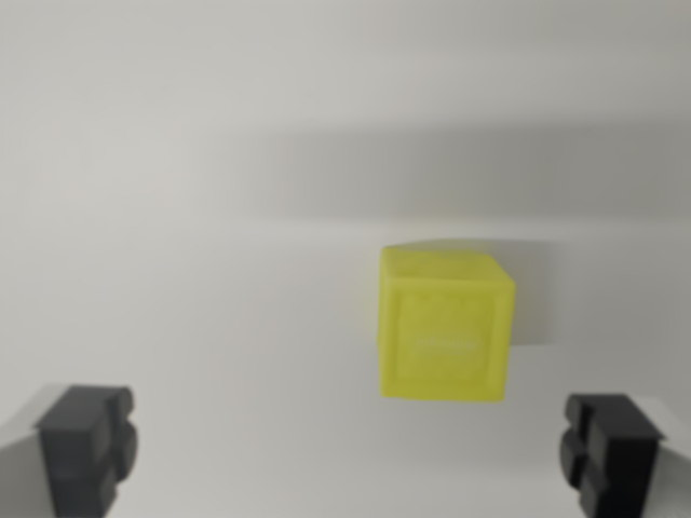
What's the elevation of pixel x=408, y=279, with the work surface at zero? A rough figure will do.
5 cm
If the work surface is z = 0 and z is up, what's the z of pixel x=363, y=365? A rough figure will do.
0 cm
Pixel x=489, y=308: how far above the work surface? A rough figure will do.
5 cm
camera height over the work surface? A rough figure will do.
26 cm
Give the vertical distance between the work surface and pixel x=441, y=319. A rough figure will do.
5 cm
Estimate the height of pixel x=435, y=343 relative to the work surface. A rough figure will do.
5 cm
